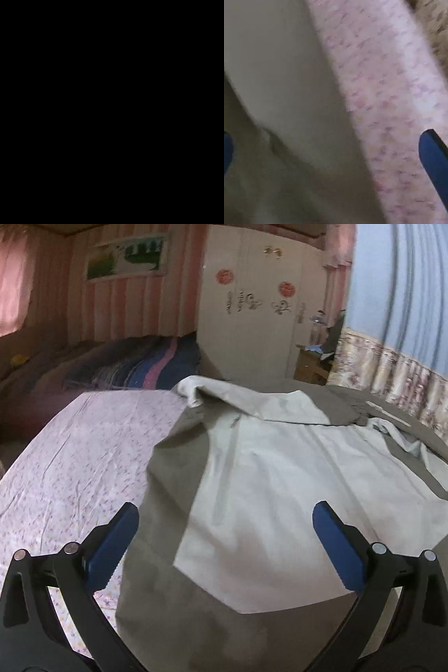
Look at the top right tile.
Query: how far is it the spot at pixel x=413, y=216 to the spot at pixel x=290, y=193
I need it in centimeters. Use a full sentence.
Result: The distance of the spot at pixel x=413, y=216 from the spot at pixel x=290, y=193 is about 7.4 cm.
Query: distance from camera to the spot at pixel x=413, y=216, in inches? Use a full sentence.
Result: From the viewpoint of this photo, the spot at pixel x=413, y=216 is 5.2 in away.
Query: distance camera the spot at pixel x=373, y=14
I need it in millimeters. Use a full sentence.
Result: The z-distance from the camera to the spot at pixel x=373, y=14 is 216 mm.
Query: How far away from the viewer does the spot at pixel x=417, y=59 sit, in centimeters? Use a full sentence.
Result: From where the picture was taken, the spot at pixel x=417, y=59 is about 19.0 cm away.
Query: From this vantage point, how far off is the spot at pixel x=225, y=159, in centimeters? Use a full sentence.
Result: The range from the camera to the spot at pixel x=225, y=159 is 9.7 cm.
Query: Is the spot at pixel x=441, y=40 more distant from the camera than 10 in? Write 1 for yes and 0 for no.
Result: 1
